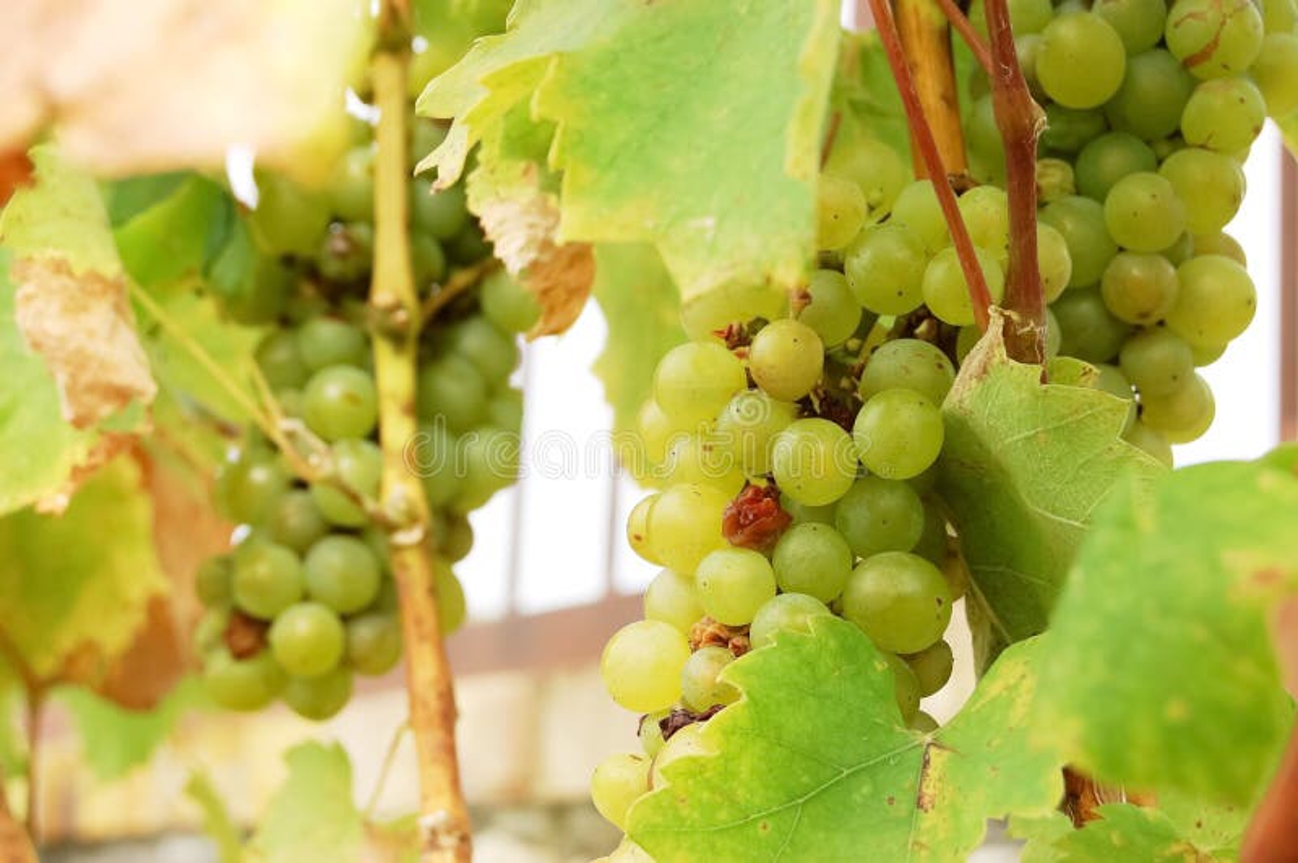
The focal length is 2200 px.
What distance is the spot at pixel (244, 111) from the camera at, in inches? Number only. 21.1
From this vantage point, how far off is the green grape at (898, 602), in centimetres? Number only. 35.3
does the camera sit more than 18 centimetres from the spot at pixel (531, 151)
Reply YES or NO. YES
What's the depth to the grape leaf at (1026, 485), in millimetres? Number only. 357
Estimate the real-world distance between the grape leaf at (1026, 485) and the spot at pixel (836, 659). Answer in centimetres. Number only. 4.3
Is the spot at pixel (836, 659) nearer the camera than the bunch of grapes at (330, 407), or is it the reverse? spot at pixel (836, 659)
